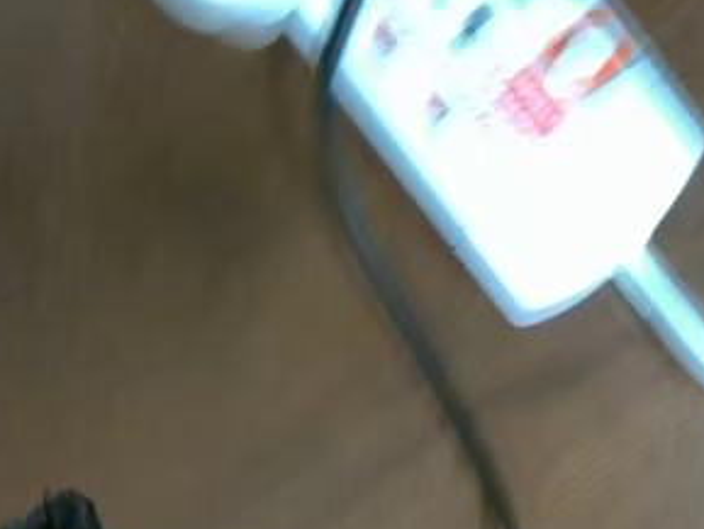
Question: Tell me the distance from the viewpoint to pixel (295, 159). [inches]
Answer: 9 inches, roughly.

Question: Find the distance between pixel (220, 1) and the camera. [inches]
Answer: The depth is 7 inches.

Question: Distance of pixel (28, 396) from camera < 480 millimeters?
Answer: Yep.

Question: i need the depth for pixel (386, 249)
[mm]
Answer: Its depth is about 236 millimeters.

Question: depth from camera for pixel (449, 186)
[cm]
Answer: Approximately 21 centimeters.

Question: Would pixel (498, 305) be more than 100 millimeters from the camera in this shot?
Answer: Yep.

